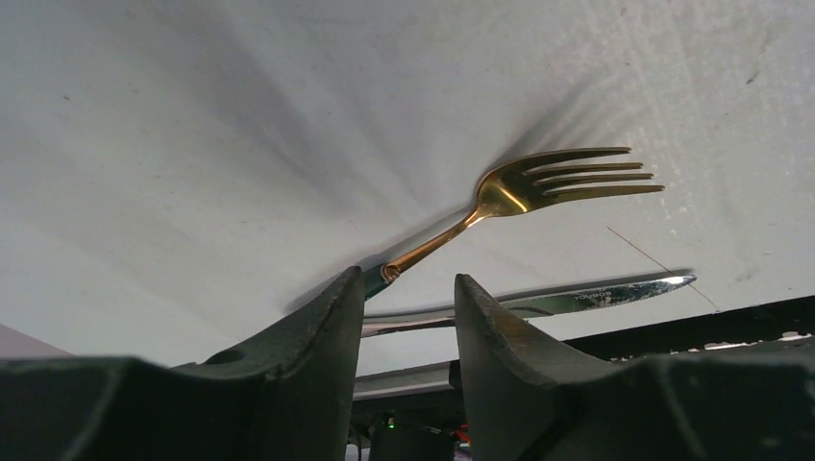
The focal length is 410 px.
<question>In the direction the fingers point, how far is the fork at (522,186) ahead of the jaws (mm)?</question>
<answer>20 mm</answer>
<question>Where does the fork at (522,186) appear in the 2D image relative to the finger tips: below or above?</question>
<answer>Above</answer>
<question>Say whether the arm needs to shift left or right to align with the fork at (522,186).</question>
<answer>Right</answer>
